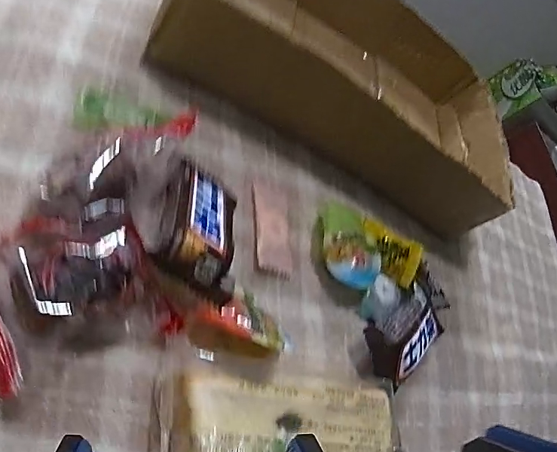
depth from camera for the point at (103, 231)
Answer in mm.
164 millimetres
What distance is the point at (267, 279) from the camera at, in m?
0.234 metres
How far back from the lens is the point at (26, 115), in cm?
19.6 centimetres
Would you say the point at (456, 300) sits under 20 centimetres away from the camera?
no
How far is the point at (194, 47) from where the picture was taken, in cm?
23.8 centimetres
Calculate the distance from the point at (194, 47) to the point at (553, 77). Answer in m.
0.942 metres
